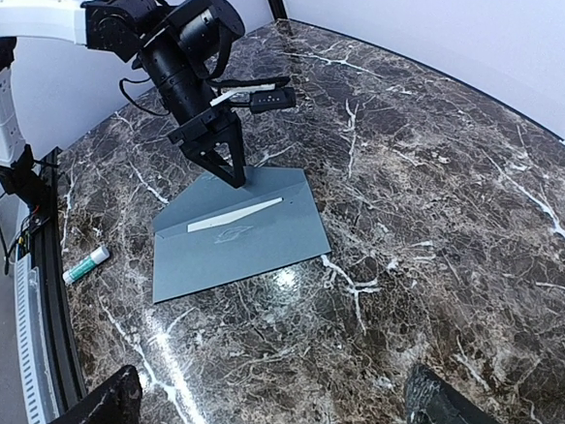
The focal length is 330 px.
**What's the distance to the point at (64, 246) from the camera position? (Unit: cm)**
Somewhere near 48.1 cm.

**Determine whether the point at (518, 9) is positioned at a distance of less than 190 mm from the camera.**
no

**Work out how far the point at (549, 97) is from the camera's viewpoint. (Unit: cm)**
About 36.3 cm.

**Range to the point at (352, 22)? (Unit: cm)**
Its depth is about 64.5 cm.

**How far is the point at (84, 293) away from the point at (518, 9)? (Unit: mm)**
roughly 735 mm

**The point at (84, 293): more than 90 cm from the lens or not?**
no

